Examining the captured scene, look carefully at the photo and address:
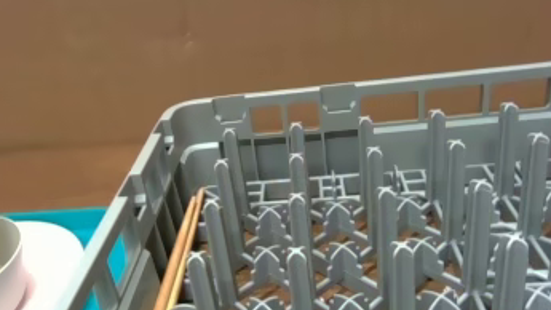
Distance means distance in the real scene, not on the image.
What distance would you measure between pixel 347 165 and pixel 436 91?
0.10 m

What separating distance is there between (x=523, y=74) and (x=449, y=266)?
0.570 ft

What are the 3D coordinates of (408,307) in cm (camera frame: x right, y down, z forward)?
(7.0, 8.2, 28.6)

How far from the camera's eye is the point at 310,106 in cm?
47.6

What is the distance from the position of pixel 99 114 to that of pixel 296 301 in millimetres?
420

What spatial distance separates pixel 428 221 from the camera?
1.403ft

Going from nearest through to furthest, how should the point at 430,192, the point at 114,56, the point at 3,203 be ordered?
the point at 430,192 → the point at 3,203 → the point at 114,56

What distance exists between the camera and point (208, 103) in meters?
0.45

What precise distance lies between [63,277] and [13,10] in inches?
14.40

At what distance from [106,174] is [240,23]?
0.759ft

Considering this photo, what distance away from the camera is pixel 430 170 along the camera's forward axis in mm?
431

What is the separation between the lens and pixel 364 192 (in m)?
0.43

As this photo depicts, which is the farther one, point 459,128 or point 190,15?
point 190,15

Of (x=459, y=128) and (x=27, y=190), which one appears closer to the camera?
(x=459, y=128)

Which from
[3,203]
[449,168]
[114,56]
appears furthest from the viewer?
[114,56]

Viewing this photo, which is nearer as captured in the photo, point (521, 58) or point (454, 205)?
point (454, 205)

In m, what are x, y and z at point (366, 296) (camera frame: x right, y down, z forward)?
(0.059, 0.094, 0.351)

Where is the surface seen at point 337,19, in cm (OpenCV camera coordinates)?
(6.8, -14.9, 58.0)

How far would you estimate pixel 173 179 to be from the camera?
1.412ft

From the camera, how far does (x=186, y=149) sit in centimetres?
46.0

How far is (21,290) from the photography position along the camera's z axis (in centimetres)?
36.9

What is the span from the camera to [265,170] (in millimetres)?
473

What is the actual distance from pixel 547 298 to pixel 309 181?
0.21 m
